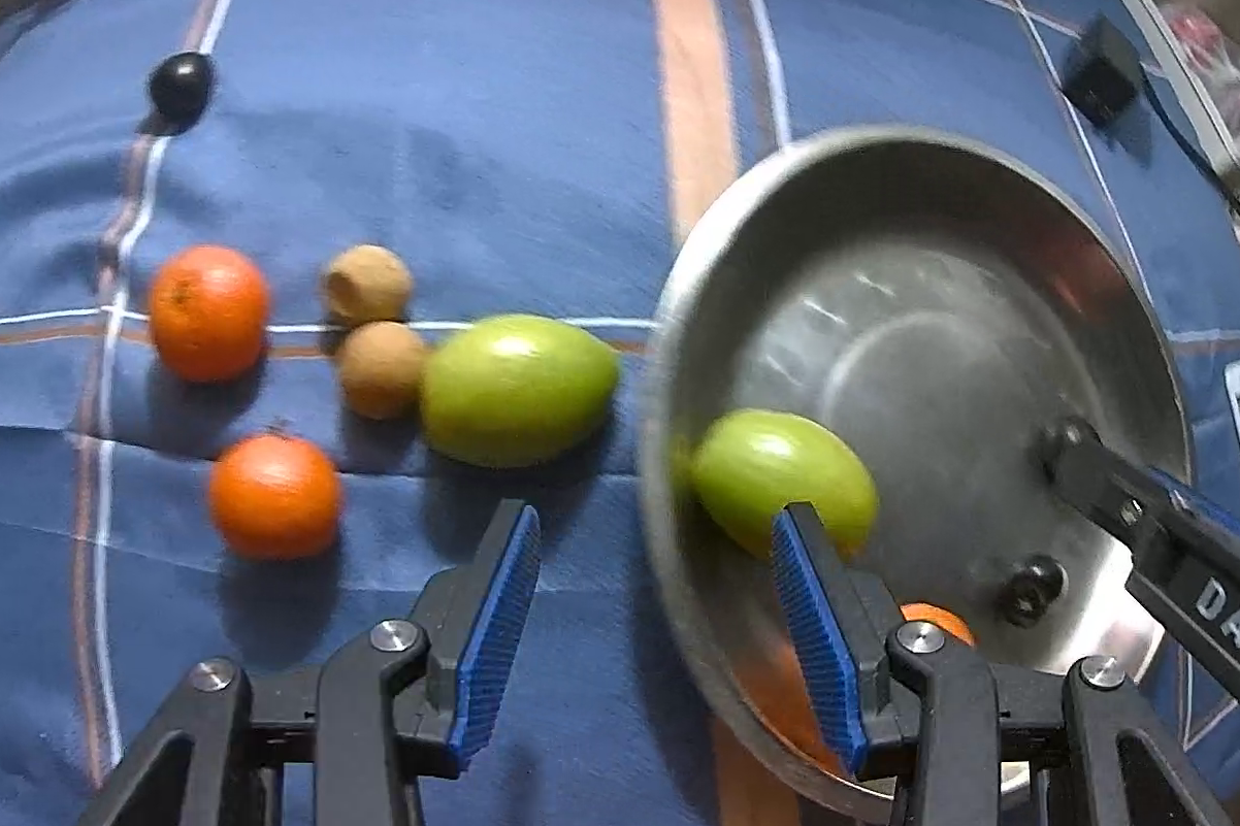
**Question:** Reading this image like a line of Arabic text, which would you reach first, the small orange seen at (211, 299) or the green fruit seen at (515, 388)?
**Answer:** the green fruit

**Question:** To keep the small orange seen at (211, 299) in the shot while discarding one half, right or left, which half goes?
**Answer:** right

**Question:** After releasing the green fruit seen at (515, 388), which way in the camera image should the wrist move to get to the dark round fruit seen at (183, 86), right or left?
**Answer:** left

**Question:** When handing tools across in bottom-to-top image order, which of the small orange seen at (211, 299) or the dark round fruit seen at (183, 86) passes over last?
**Answer:** the dark round fruit

